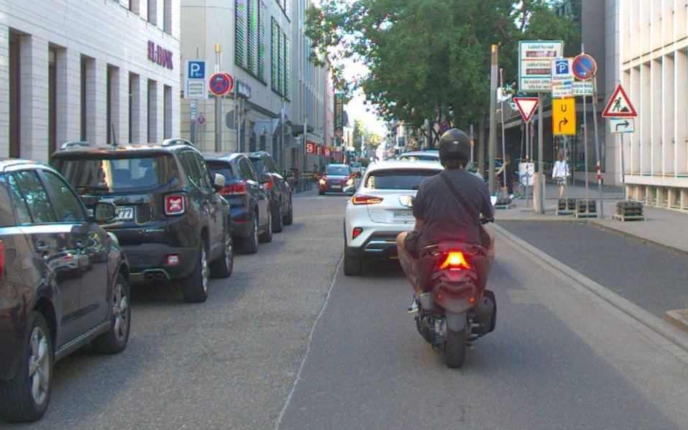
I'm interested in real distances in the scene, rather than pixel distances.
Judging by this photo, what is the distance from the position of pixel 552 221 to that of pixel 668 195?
437cm

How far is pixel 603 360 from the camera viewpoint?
30.0 feet

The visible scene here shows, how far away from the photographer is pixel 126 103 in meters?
29.7

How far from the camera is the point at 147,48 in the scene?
3228 centimetres

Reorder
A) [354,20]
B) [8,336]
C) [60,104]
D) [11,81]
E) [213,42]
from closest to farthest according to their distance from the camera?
[8,336]
[11,81]
[60,104]
[213,42]
[354,20]

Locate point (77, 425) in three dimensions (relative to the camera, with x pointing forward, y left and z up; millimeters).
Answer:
(7082, 1561, -1176)

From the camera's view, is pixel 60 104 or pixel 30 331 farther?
pixel 60 104

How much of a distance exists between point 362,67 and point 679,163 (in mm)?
25725

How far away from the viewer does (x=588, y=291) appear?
13823 mm

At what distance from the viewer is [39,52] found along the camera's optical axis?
22.2m

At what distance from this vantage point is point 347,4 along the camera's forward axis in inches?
2045

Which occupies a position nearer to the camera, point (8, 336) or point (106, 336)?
point (8, 336)

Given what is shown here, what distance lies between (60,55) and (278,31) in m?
50.5

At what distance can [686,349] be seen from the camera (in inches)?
378

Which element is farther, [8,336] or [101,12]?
[101,12]

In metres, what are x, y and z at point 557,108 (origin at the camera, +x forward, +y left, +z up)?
(29.26, -5.45, 2.58)

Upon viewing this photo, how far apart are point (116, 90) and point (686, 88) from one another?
1413 centimetres

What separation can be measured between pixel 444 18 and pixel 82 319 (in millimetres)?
40283

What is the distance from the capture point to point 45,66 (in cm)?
2261

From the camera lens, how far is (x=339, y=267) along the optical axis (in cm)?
1699

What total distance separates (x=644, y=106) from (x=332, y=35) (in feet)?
83.1

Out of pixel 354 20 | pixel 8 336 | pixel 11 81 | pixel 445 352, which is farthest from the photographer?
pixel 354 20

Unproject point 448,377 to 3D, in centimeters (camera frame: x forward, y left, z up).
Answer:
(845, -76, -112)
